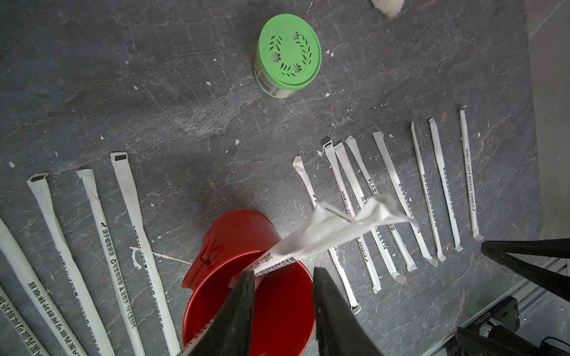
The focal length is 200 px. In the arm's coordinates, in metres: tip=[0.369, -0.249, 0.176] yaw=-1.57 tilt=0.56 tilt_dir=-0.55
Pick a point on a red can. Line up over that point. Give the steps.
Red can: pixel (242, 235)
Where the gripper would land: (249, 222)
Error right in the image ≈ -0.011 m
Error up in the image ≈ -0.001 m
Image right, in the arm's axes = (cos(yaw), sin(yaw)) = (cos(-1.57), sin(-1.57)) = (0.001, -1.000)
Image up, in the arm's axes = (-sin(yaw), cos(yaw)) = (1.000, 0.001)
Move = error right × image right + error up × image up = -0.011 × (0.001, -1.000) + (-0.001) × (1.000, 0.001) = (-0.001, 0.011) m
Target = tip + move = (0.369, -0.249) + (-0.001, 0.011) = (0.368, -0.238) m
Length of the move = √((-0.001)² + 0.011²) = 0.011 m
Lined up already (within 0.02 m)? 0.011 < 0.02, so yes
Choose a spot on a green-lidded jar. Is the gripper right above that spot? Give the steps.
Green-lidded jar: pixel (288, 58)
Where the gripper would land: (249, 222)
Error right in the image ≈ 0.039 m
Error up in the image ≈ 0.157 m
Image right, in the arm's axes = (cos(yaw), sin(yaw)) = (cos(-1.57), sin(-1.57)) = (0.001, -1.000)
Image up, in the arm's axes = (-sin(yaw), cos(yaw)) = (1.000, 0.001)
Move = error right × image right + error up × image up = 0.039 × (0.001, -1.000) + 0.157 × (1.000, 0.001) = (0.157, -0.039) m
Target = tip + move = (0.369, -0.249) + (0.157, -0.039) = (0.526, -0.288) m
Length of the move = √(0.157² + (-0.039)²) = 0.162 m
Lined up (within 0.02 m)? 0.162 ≥ 0.02, so no
